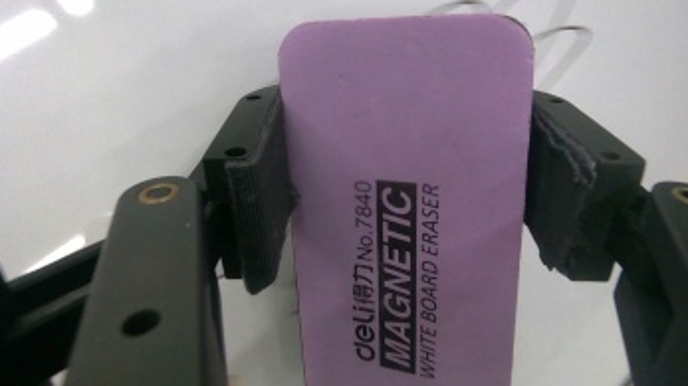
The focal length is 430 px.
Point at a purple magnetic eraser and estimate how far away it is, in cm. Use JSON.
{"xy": [405, 88], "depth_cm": 9.0}
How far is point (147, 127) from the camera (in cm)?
10.5
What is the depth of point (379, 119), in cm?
9.2
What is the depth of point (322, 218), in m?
0.102
